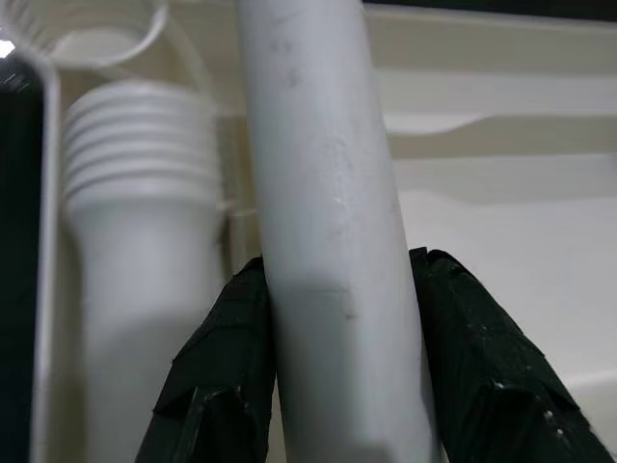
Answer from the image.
(1) I wonder if the spot at 253,99 is further away from the camera than the spot at 522,351.
Solution: yes
(2) The leg at 327,241 and the spot at 253,99: distance? Report lengths in mm. A rough figure will do.
Solution: 36 mm
(3) Which one is deeper in the image, the leg at 327,241 or the spot at 134,100?
Solution: the spot at 134,100
(4) the spot at 119,160 vs the spot at 402,255, which is further away
Solution: the spot at 119,160
(5) How far into the scene is the spot at 313,38, counting from the camera? Report lengths in mm. A rough figure will do.
Solution: 79 mm
(6) 200 mm — is the spot at 332,100 closer than that to the camera?
Solution: yes
